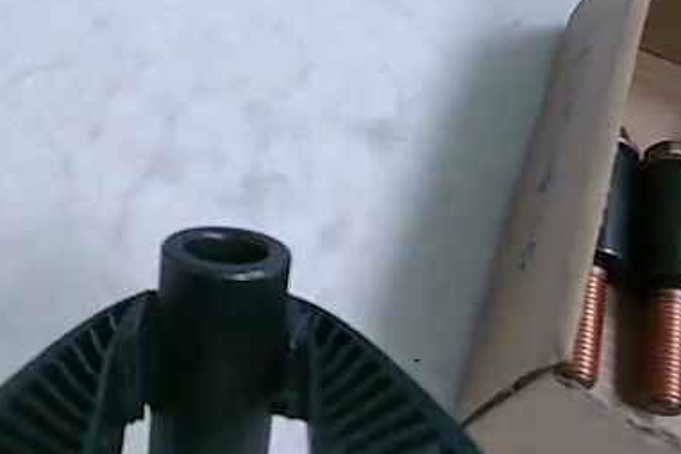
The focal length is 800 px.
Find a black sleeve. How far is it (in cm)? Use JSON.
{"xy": [218, 353], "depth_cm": 12.0}
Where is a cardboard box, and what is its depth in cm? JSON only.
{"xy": [553, 204], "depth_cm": 18.6}
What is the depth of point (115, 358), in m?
0.114
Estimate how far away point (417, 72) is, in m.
0.245
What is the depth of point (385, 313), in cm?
19.9
